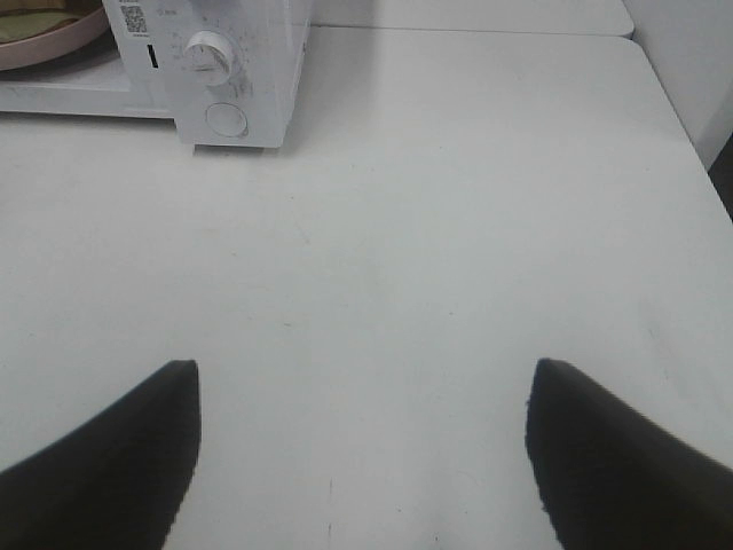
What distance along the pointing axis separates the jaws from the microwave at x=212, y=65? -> About 361 millimetres
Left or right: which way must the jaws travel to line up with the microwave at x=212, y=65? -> Left
